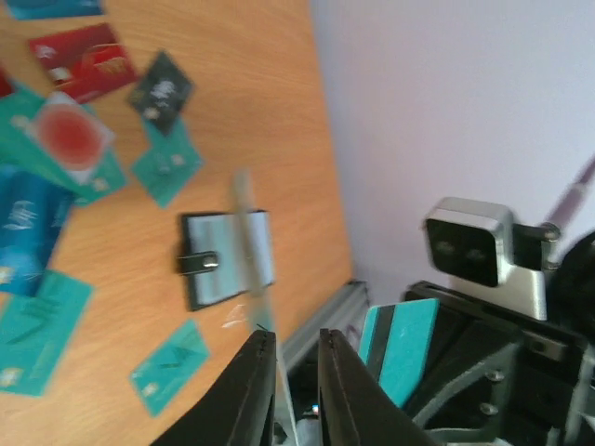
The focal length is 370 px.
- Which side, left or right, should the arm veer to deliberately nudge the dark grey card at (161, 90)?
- left
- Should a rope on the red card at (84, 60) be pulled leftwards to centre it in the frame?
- no
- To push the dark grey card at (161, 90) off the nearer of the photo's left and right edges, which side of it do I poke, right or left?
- right
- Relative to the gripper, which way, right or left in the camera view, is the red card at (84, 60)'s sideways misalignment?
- left
